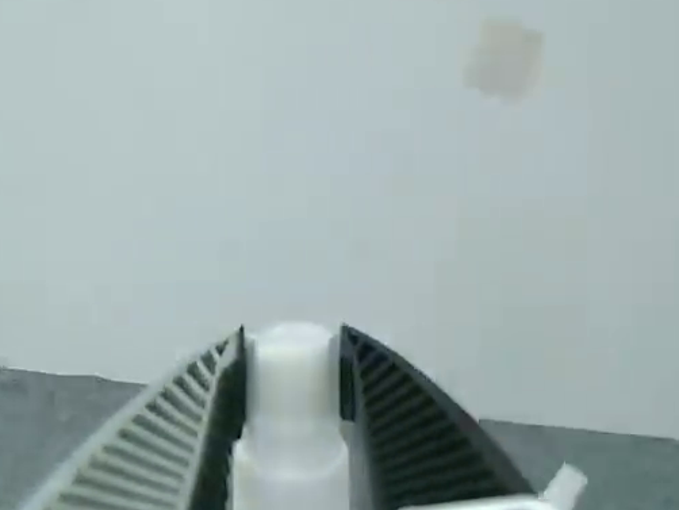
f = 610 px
The depth of the spot at <644, 345> is 62.4 centimeters.
The plain pale wall at <328, 119> is at a depth of 50.2 centimeters.
The spot at <176, 292> lies at roughly 54.3 centimeters from the camera.
The direct distance between the plain pale wall at <328, 119> and the spot at <350, 46> works out to 6.0 centimeters.
The camera is separated from the spot at <253, 112> by 49.4 centimeters.
The camera sees the spot at <41, 434> at a depth of 45.6 centimeters.
